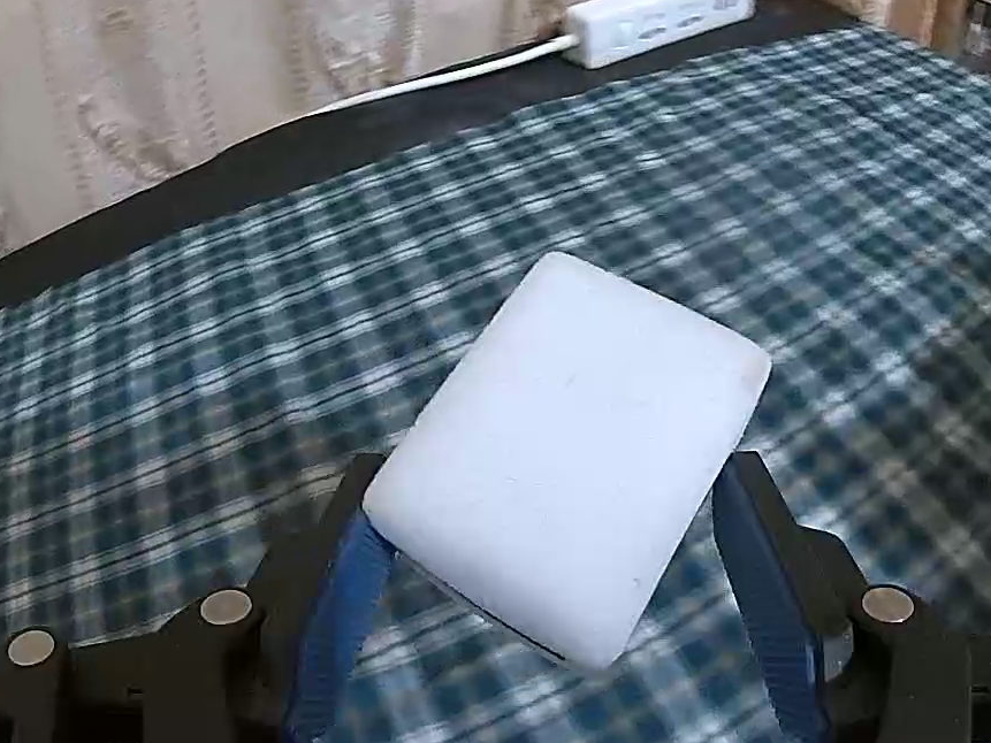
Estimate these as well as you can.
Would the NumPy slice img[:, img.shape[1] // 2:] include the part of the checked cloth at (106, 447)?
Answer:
No.
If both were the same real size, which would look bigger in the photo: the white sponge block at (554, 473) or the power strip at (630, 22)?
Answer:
The white sponge block.
